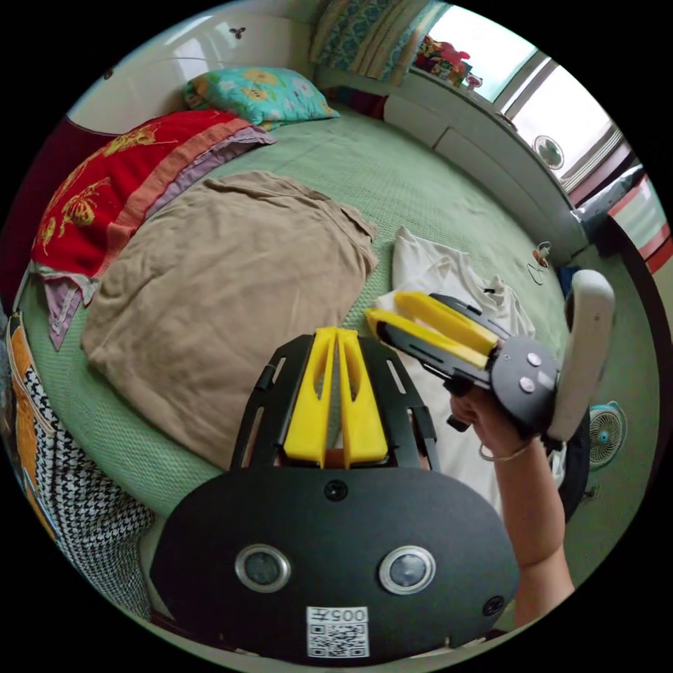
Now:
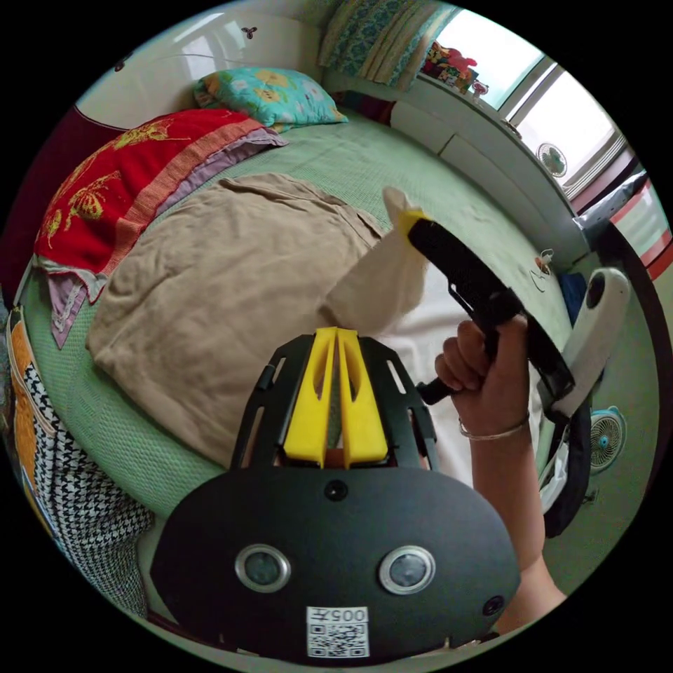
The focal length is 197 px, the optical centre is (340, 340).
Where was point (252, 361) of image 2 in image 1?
[231, 357]
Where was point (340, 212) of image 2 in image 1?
[322, 207]
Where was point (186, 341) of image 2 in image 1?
[170, 338]
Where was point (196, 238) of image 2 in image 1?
[179, 239]
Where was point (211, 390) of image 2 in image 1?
[194, 386]
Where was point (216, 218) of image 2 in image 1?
[199, 219]
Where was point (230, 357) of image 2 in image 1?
[211, 354]
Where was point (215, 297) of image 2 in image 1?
[196, 296]
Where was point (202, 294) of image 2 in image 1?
[184, 293]
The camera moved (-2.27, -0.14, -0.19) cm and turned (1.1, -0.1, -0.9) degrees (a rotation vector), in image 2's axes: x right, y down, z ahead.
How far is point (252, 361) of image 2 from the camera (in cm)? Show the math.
In image 1: (231, 357)
Lens distortion: too large to triangulate
Depth ≈ 18.0 cm
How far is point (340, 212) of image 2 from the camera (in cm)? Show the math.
In image 1: (322, 207)
Lens distortion: too large to triangulate
Depth ≈ 26.6 cm
